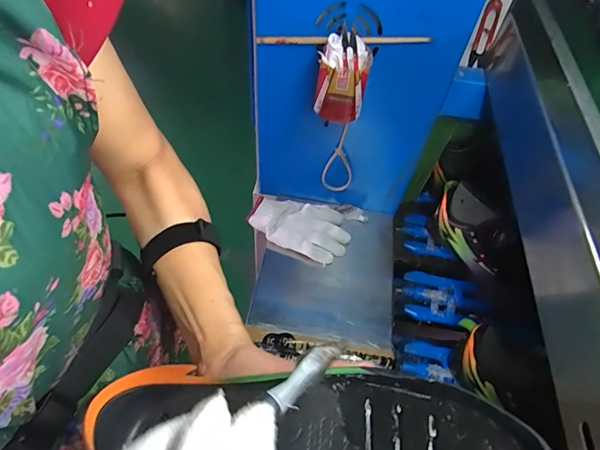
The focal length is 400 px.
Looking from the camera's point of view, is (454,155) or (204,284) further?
(454,155)

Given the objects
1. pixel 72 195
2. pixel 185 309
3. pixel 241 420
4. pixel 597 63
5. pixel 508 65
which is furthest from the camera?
pixel 508 65

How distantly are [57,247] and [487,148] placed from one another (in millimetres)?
659

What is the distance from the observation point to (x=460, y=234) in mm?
730

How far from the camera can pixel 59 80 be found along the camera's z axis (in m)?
0.210

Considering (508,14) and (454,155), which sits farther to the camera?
(454,155)

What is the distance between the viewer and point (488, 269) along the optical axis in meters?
0.699

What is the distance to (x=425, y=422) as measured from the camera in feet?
0.740

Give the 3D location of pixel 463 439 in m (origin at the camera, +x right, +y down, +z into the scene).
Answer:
(0.086, 0.112, 0.210)

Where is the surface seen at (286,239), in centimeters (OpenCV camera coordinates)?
(-2.4, 2.5, 71.8)

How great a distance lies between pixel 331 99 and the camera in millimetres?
533

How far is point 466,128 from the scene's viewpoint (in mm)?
675

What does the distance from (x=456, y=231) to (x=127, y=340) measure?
59.0 centimetres

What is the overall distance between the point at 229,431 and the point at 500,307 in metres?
0.630

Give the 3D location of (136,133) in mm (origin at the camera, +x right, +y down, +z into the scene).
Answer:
(-139, -78, 335)

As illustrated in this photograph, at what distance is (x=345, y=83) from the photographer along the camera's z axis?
50.7cm

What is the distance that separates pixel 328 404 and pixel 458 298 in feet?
1.790

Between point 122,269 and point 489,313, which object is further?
point 489,313

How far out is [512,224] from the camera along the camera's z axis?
65.9 cm

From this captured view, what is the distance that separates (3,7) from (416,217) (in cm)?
75.2

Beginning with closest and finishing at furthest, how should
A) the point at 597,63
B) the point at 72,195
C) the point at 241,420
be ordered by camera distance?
the point at 241,420 < the point at 72,195 < the point at 597,63

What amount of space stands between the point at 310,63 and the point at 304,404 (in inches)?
20.07

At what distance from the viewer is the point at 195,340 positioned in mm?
320
